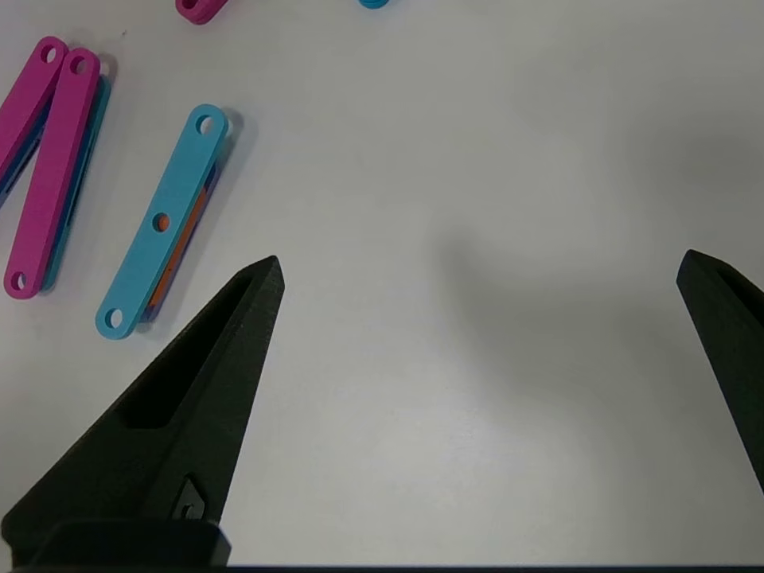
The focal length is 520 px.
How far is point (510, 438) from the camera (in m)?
0.21
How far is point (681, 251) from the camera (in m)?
0.20
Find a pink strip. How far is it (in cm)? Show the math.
Location: (81, 64)
Opposite edges: (19, 298), (85, 50)
Span in the image = sqrt((85 - 19)^2 + (298 - 50)^2) = 257 px
Physical span: about 12.8 cm
Depth = focal length * physical span / span in the image = 520 * 12.8 / 257 = 25.9 cm
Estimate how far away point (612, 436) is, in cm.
20.2
